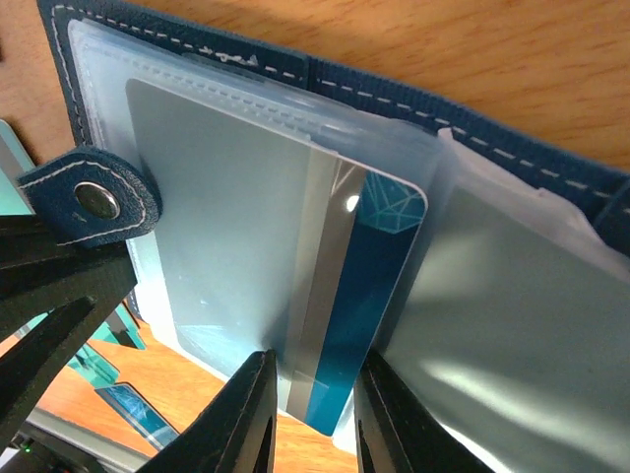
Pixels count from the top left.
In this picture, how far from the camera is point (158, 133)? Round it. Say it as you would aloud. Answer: three inches
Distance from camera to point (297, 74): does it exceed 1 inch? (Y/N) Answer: Y
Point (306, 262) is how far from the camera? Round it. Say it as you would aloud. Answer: three inches
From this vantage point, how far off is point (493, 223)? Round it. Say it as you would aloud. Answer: two inches
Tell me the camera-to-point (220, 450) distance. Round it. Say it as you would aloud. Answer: two inches
